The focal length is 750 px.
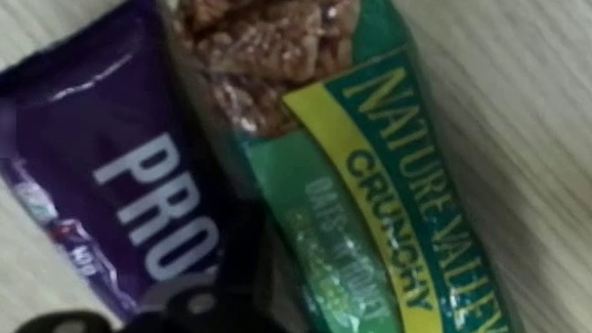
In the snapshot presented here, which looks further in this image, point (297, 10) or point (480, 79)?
point (480, 79)

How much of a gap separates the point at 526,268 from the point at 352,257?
49mm

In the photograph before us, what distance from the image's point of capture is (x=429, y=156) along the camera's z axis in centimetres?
14.1

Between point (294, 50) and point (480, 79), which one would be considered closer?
point (294, 50)

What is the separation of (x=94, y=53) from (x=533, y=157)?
0.312 feet

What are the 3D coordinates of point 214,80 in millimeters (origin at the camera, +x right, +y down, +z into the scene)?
(-15, -16, 140)

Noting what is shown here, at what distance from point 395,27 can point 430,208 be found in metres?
0.04

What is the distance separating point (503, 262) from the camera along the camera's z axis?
0.564 feet

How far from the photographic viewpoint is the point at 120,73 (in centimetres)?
14.7

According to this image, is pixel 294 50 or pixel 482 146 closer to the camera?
pixel 294 50

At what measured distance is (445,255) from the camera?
14.7cm

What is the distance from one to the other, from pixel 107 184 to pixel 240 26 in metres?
0.04

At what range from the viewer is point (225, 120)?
14.3cm

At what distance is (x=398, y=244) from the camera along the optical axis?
14.6 centimetres

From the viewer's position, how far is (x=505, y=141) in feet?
0.53

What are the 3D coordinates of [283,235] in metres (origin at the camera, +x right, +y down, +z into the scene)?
(-0.002, 0.014, 0.150)

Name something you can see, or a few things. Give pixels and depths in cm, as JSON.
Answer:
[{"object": "green snack bar", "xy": [376, 219], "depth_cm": 14.4}, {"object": "purple bar", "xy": [110, 154], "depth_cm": 14.7}]

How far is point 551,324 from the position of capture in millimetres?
175
